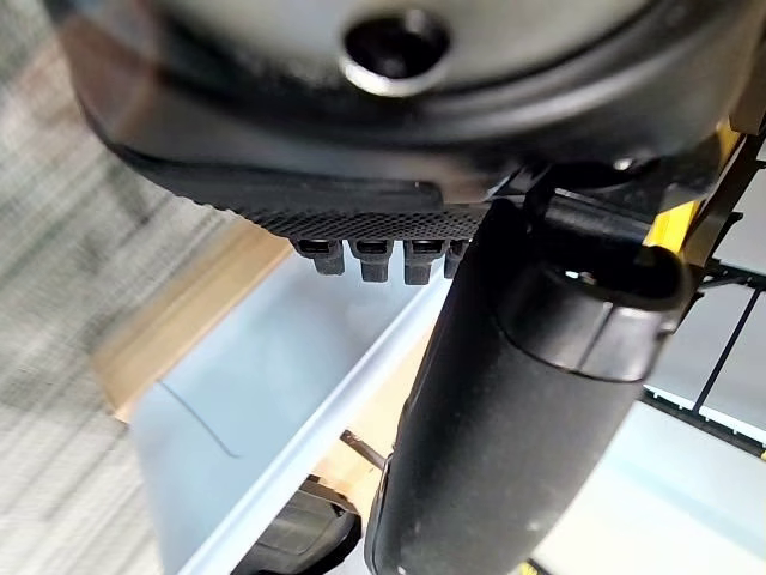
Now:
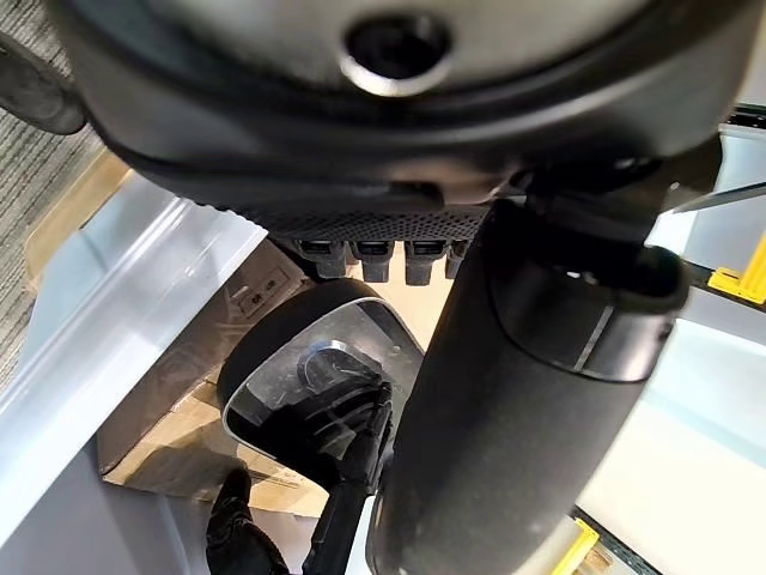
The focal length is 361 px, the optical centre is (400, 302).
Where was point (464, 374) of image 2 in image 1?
on the gripper
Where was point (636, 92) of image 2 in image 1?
on the gripper
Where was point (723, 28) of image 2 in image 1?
on the gripper
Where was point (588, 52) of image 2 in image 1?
on the gripper
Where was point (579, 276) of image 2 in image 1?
on the gripper
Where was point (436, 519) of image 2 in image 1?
on the gripper
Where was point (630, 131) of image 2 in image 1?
on the gripper
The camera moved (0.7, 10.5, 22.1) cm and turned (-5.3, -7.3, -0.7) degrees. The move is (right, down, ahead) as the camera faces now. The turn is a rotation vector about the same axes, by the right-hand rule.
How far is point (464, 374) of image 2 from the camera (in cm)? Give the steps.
Match in image 1: it moves with the camera, so can't triangulate
Depth by eye: about 6.9 cm
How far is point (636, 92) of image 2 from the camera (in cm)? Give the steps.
Match in image 1: it moves with the camera, so can't triangulate
Depth by eye: about 4.3 cm
